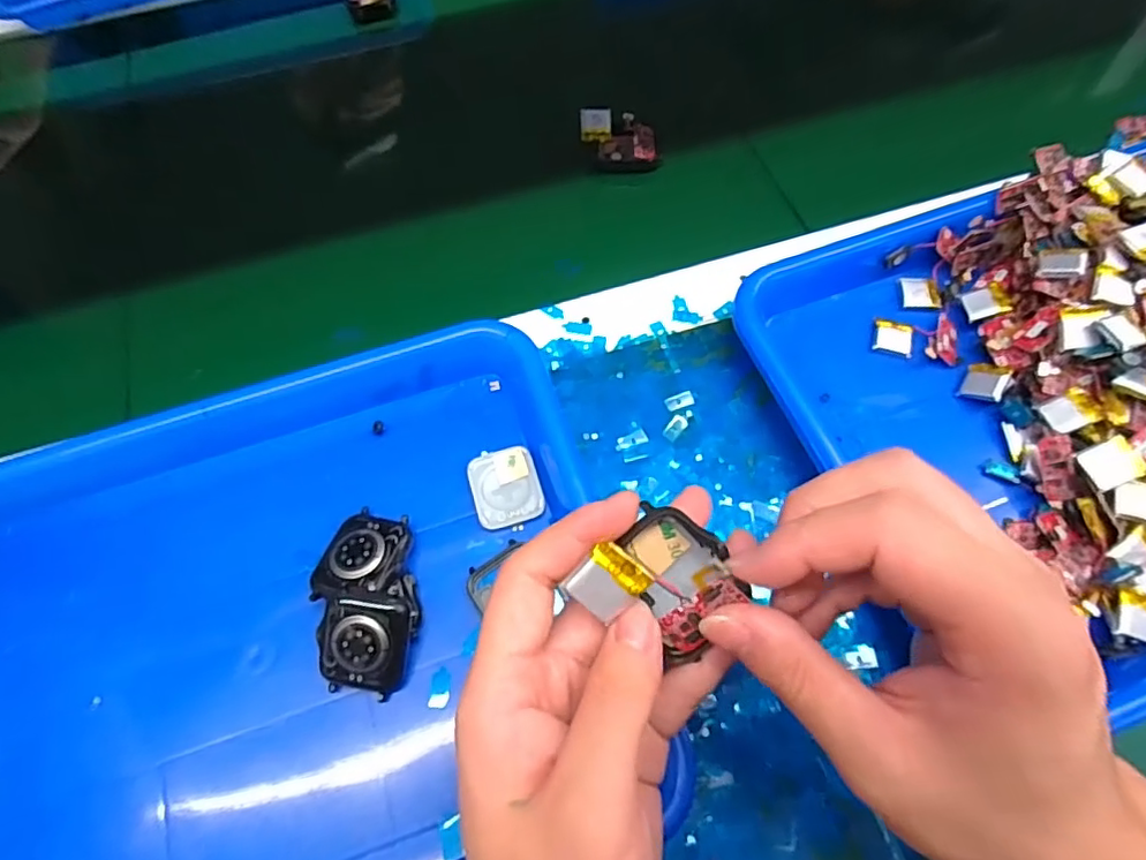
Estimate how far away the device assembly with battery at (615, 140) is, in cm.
42.7
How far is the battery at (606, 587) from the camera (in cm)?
19.4
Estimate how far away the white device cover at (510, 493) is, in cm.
32.1
